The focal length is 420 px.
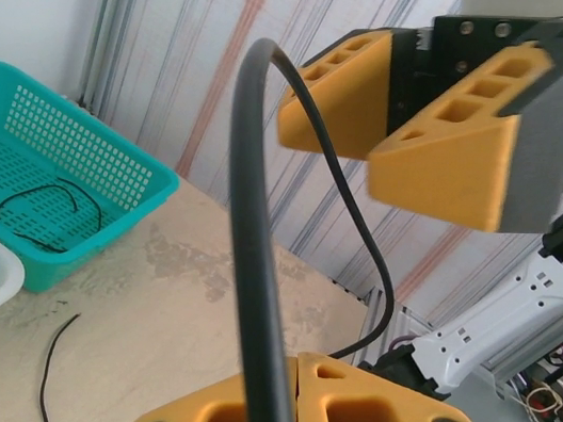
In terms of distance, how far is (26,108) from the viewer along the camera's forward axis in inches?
25.84

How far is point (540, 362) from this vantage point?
768 mm

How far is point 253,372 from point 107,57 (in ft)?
3.061

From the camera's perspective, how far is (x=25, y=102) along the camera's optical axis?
65.4cm

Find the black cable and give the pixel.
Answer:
[244,200]

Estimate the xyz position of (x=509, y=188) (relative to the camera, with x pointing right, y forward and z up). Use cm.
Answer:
(6.3, 11.3, 0.6)

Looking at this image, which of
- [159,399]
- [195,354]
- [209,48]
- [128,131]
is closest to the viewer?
[159,399]

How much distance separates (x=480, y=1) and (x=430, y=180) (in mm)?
101

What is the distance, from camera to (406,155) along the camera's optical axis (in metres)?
0.112

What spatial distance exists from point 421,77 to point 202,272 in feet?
1.737

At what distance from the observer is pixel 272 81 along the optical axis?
0.760 metres

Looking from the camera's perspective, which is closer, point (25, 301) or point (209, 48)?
point (25, 301)

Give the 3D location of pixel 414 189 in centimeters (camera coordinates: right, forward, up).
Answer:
(3.7, 11.6, 0.6)

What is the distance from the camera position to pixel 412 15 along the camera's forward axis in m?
0.649

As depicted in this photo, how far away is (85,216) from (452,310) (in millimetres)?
684

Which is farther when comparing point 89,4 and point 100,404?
point 89,4

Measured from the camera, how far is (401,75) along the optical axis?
0.599 ft

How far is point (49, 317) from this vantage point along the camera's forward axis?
1.596ft
